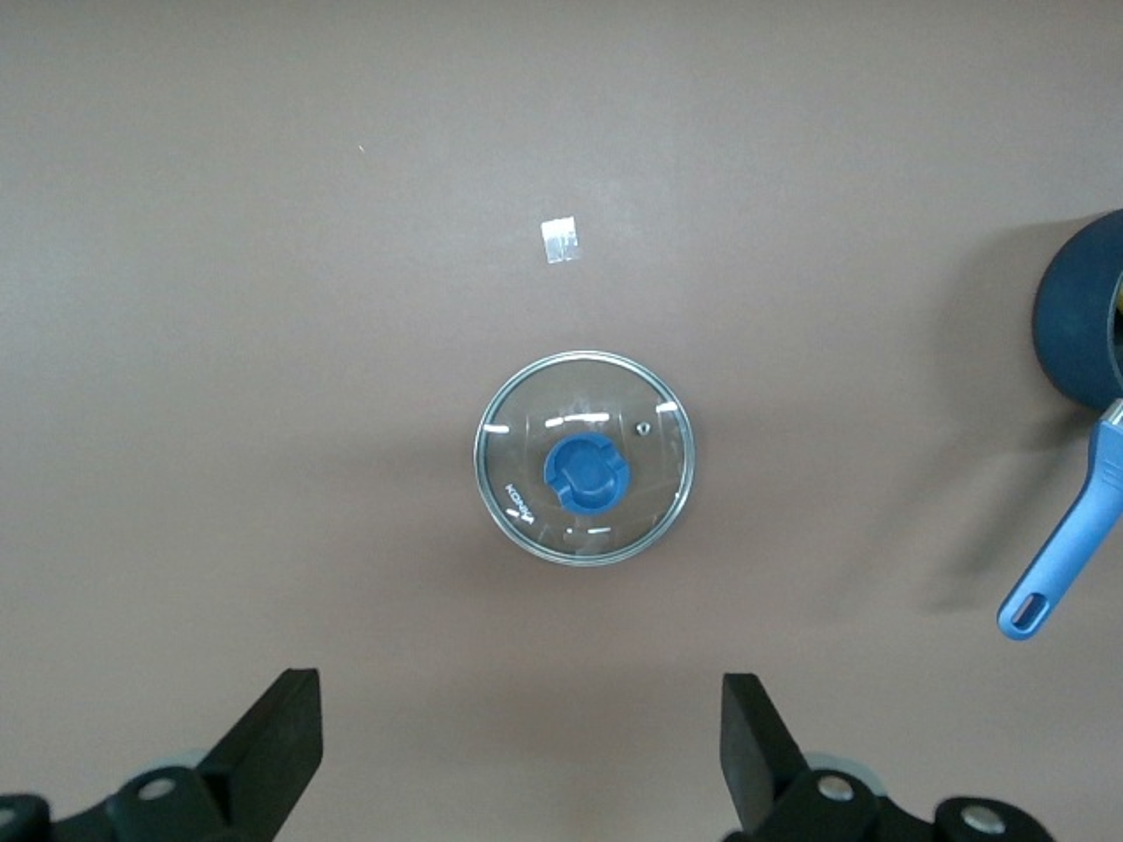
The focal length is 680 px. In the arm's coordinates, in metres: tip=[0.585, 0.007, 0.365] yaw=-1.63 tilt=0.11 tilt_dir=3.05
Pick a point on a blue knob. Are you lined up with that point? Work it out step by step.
Blue knob: at (586, 472)
Going straight down, the gripper lands at: (555, 412)
Gap right in the picture ≈ 0.023 m
Gap up in the picture ≈ -0.035 m
Picture right, in the arm's axes = (cos(yaw), sin(yaw)) = (cos(-1.63), sin(-1.63)) = (-0.059, -0.998)
Picture up, in the arm's axes = (-sin(yaw), cos(yaw)) = (0.998, -0.059)
Move = gap right × picture right + gap up × picture up = 0.023 × (-0.059, -0.998) + (-0.035) × (0.998, -0.059) = (-0.036, -0.021) m
Target = tip + move = (0.585, 0.007) + (-0.036, -0.021) = (0.549, -0.014) m
Distance to move = √((-0.036)² + (-0.021)²) = 0.042 m
Lined up (within 0.02 m)? 0.042 ≥ 0.02, so no
